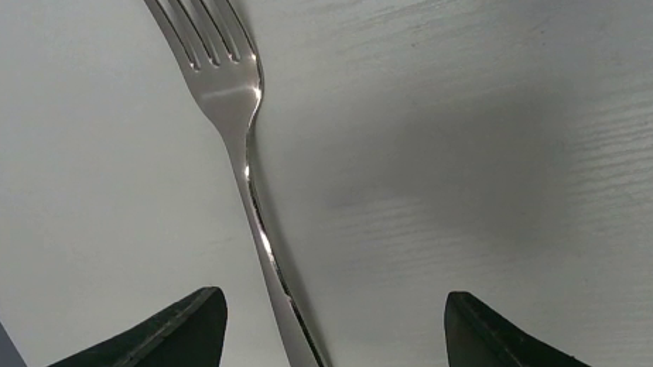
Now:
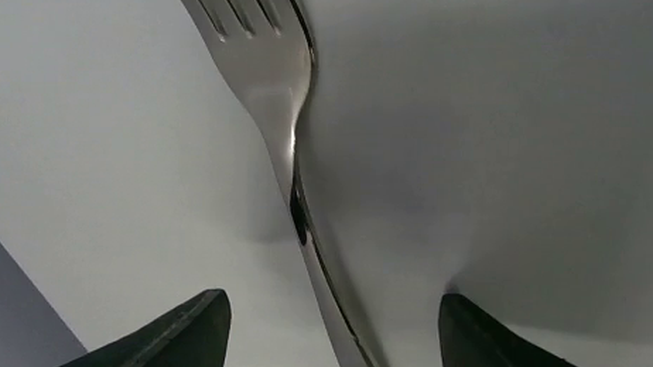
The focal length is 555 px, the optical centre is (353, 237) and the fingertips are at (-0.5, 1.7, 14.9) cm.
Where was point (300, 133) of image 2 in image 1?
[253, 141]
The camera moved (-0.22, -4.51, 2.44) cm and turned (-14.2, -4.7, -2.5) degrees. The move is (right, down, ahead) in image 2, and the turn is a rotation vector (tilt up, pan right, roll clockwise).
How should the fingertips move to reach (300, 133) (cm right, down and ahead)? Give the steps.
Same point in image 1: (253, 141)
Lens distortion: small
Without the rotation = (253, 141) rotated by (14.2, 4.7, 2.5) degrees = (301, -12)
Shift in y = -12 - 133 = -145 px
Pixels from centre = -12 - 237 = -249 px
Depth = (focal length · move down - pixels from centre · move ahead) / shift = (555 · (-4.51) - (-249) · 2.44) / (-145) = (-2503.05 - (-607.56)) / (-145) = -1895.49 / (-145) = 13.1 cm
Right of the camera = (x - centre x) · depth / focal length = (300 - 353) · 13.1 / 555 = -1.3 cm
Down from the camera = (y - centre y) · depth / focal length = (133 - 237) · 13.1 / 555 = -2.5 cm
Offset = (right, down, depth) - fingertips = (-1.3, -2.5, 13.1) - (-0.5, 1.7, 14.9) = (-0.8, -4.2, -1.8) cm
Between the fingers? no
